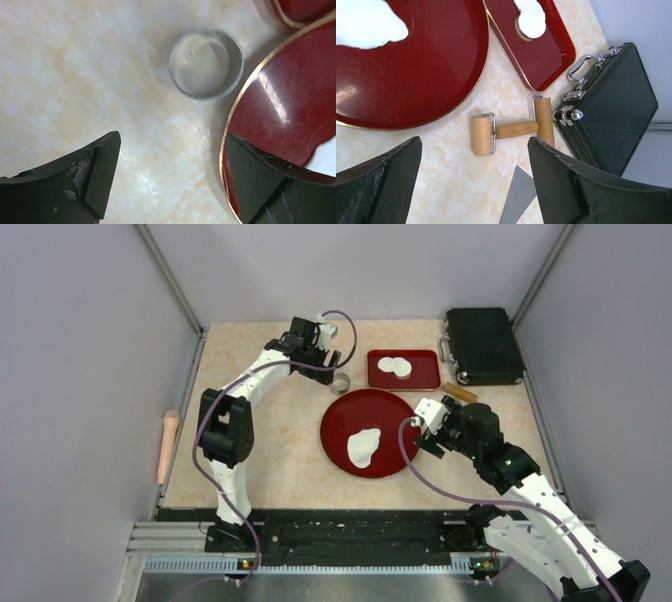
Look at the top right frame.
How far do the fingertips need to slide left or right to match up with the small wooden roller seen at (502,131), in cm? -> 4.0 centimetres to the right
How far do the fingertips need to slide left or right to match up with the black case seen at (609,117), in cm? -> 27.3 centimetres to the right
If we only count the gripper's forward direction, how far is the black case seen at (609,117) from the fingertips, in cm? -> about 18.3 centimetres
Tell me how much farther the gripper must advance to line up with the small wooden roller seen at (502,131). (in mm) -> about 114 millimetres
